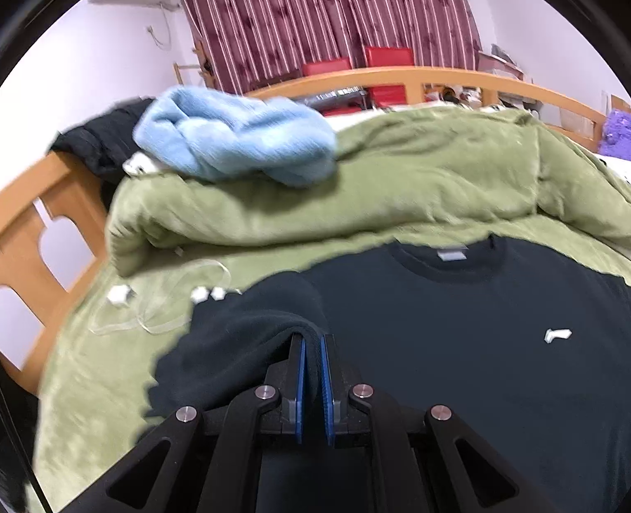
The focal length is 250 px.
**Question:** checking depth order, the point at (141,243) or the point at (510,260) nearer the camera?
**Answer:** point at (510,260)

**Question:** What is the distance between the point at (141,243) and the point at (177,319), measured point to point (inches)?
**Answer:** 9.7

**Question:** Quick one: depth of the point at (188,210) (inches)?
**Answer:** 14.9

